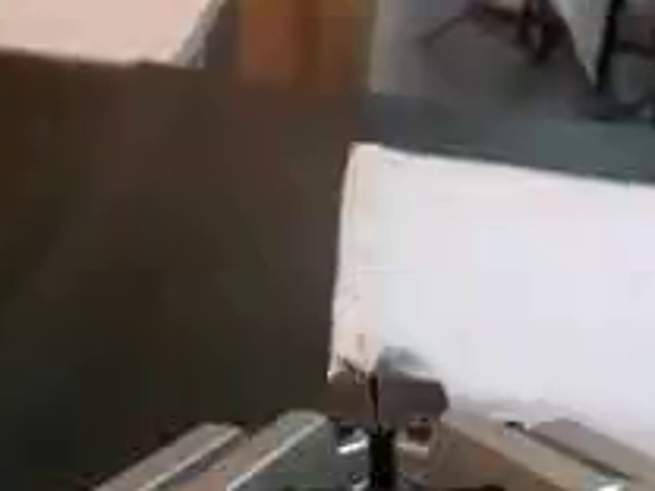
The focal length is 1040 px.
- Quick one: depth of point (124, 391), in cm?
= 37.6
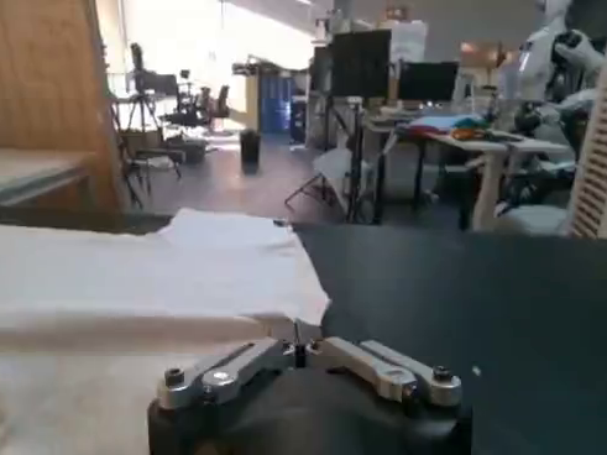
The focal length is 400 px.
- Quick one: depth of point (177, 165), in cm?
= 509.6
